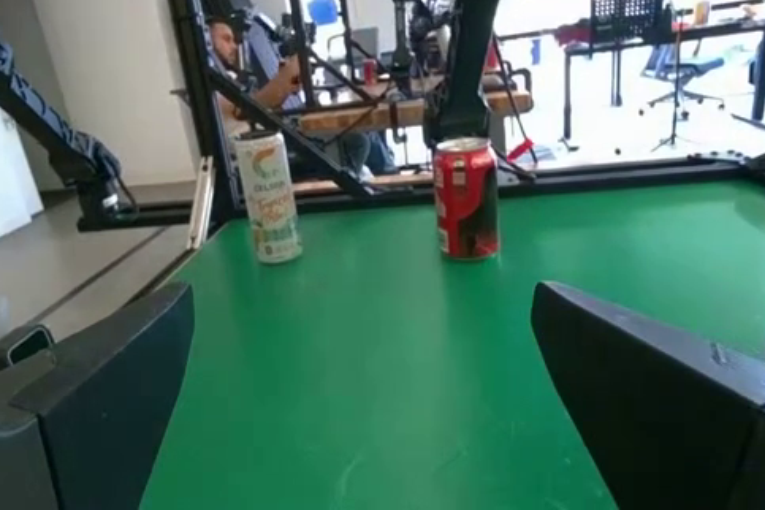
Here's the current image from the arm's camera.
The distance from the gripper fingertips to the red can at 464,163 is what? Answer: Approximately 44.3 cm.
